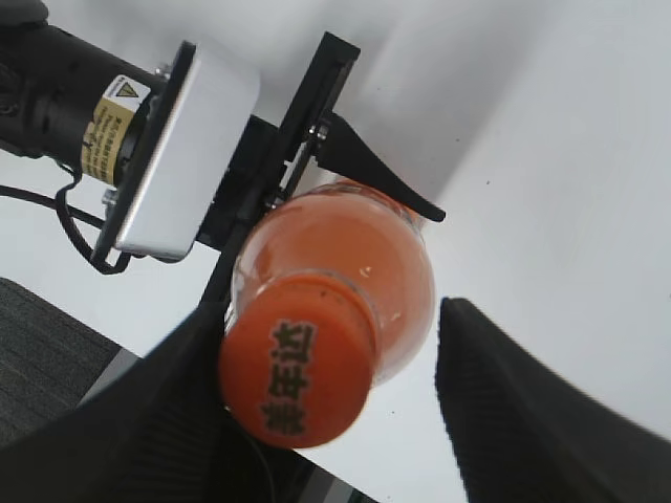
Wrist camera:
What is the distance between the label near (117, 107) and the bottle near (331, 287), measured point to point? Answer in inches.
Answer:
Looks like 6.5 in.
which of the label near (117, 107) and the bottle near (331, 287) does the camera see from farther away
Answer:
The label is more distant.
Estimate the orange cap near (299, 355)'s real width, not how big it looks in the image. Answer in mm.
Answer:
I'd estimate 29 mm.
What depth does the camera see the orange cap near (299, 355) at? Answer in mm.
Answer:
The orange cap near (299, 355) sits about 97 mm away.
